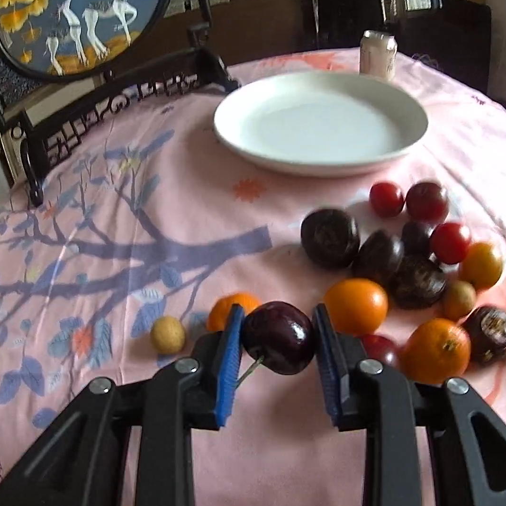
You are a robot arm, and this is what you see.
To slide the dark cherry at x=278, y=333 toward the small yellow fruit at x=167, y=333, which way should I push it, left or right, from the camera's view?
left
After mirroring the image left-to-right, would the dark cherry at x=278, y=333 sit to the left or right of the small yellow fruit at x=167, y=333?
left
